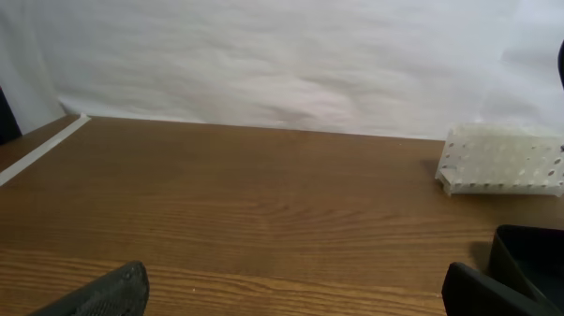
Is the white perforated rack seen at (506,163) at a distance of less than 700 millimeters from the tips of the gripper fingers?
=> yes
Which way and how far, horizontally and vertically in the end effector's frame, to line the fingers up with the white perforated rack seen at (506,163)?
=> 280 millimeters right, 108 millimeters down
